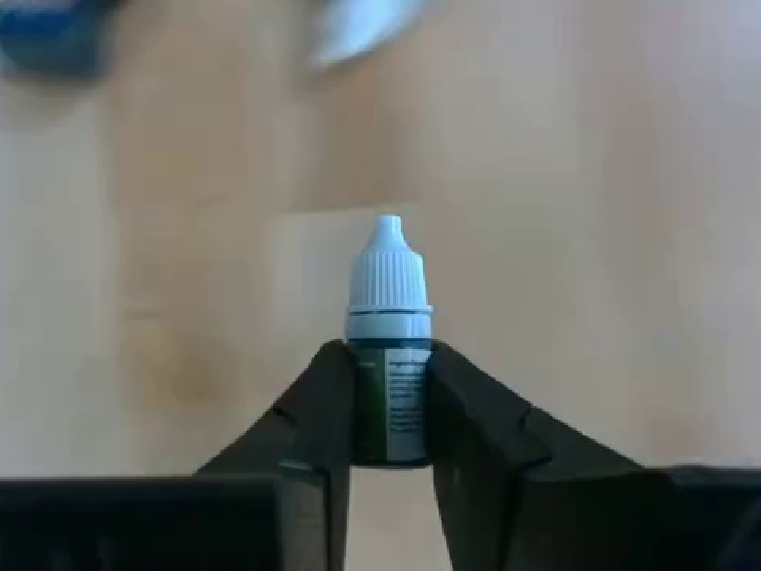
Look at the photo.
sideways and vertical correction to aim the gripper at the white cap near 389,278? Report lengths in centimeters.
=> 0.2 cm left, 2.1 cm up
